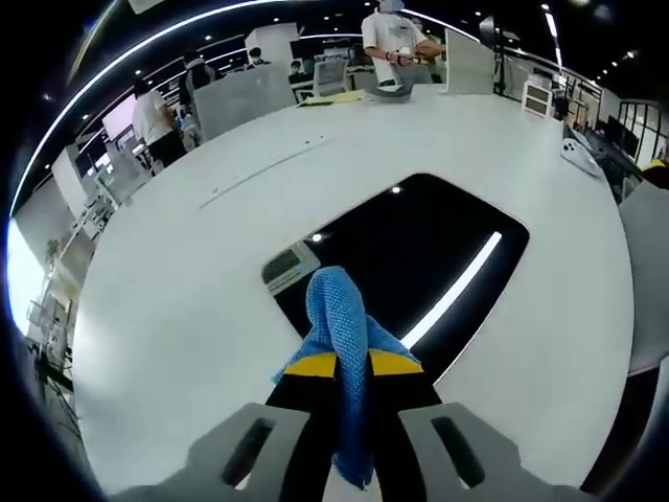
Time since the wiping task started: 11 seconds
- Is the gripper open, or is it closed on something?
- Closed on a cloth
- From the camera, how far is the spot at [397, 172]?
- 10.8 inches
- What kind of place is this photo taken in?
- It looks like a large indoor office or workspace with people in the background.
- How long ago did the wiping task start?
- The wiping task started 11 seconds ago.
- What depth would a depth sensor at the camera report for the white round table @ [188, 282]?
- 7.7 inches
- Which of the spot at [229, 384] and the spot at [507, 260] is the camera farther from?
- The spot at [507, 260]
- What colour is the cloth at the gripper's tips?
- Blue
